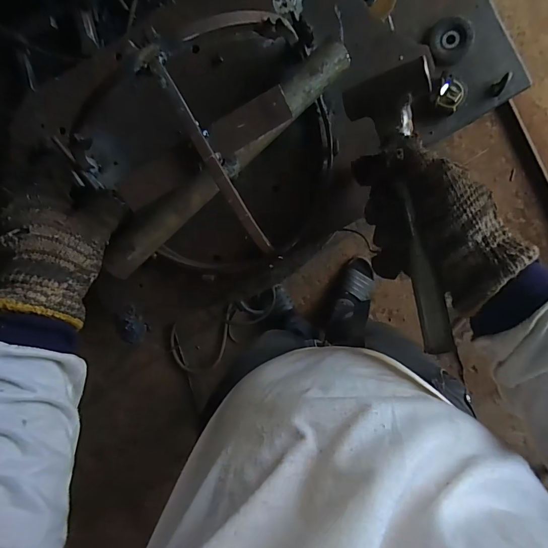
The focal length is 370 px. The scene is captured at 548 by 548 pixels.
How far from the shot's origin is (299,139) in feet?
1.265

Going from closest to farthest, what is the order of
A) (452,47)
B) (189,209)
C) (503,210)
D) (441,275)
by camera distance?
(441,275)
(189,209)
(452,47)
(503,210)

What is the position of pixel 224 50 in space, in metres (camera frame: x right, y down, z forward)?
(-0.052, -0.235, 0.386)

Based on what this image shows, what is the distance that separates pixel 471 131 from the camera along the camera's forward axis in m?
1.201

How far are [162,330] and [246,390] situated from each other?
1.014 m

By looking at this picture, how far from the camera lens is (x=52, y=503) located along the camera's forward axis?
26.4 centimetres

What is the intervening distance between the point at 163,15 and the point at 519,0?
1.349m

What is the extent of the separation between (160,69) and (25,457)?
293mm

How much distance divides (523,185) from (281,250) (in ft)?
3.755

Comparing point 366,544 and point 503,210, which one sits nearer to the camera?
point 366,544

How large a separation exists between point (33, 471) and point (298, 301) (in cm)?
103.3

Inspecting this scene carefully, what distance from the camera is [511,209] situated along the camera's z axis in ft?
3.874

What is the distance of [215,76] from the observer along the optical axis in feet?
1.251

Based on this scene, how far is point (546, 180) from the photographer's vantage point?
1.139 meters

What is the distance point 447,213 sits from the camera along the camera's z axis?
27.4cm

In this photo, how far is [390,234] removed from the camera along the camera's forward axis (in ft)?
1.027

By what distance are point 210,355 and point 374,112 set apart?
1094mm

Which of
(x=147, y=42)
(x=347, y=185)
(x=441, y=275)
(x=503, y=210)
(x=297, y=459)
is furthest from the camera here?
(x=503, y=210)

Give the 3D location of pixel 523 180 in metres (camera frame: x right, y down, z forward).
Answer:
(0.793, -0.297, 1.172)

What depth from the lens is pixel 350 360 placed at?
31.8 cm

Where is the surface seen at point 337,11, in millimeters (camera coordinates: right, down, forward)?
(65, -268, 377)

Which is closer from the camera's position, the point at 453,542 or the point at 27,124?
the point at 453,542

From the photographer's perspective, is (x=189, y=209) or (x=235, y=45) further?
(x=235, y=45)
